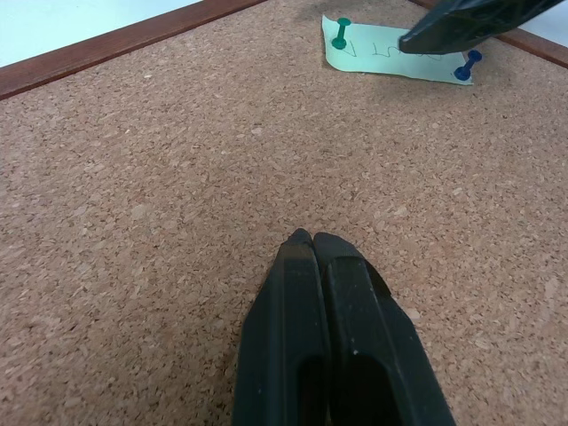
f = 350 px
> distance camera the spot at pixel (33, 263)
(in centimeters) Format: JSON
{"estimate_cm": 9.6}
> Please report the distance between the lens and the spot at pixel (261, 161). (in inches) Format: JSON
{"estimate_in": 5.0}
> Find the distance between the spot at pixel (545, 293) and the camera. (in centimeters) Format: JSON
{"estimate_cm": 10.4}
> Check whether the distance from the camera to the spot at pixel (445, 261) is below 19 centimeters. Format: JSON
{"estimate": true}
